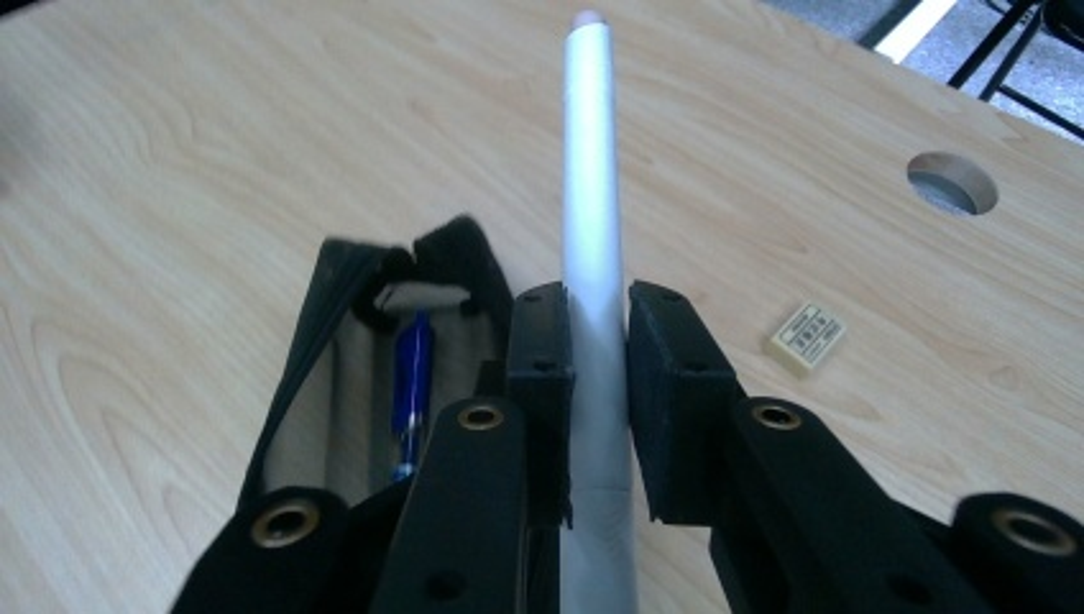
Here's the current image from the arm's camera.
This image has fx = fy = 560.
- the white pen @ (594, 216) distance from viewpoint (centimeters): 12.4
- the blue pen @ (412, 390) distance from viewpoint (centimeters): 24.5
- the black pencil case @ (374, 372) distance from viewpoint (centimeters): 25.3
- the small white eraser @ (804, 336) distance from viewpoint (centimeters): 25.3
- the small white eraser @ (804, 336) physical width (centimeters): 2.2
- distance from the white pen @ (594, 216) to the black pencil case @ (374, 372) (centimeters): 16.4
